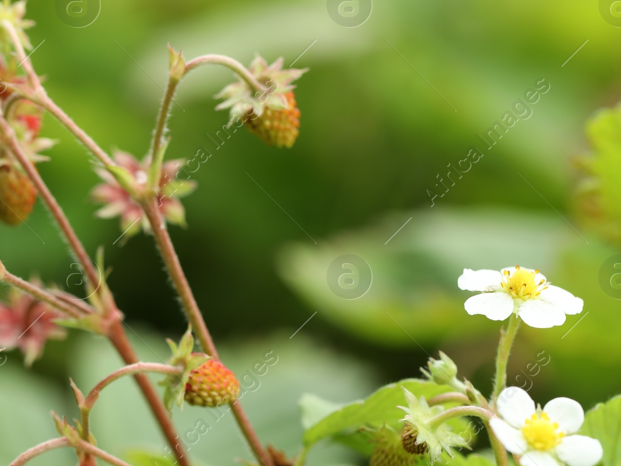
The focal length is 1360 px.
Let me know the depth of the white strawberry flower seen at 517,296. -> About 15.6 cm.
